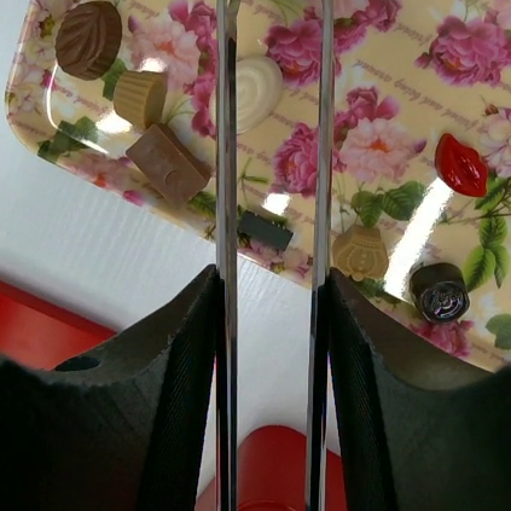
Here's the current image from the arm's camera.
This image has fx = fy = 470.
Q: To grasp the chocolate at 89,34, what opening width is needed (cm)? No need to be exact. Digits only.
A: 3
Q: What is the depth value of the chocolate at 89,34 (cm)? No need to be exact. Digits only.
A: 20
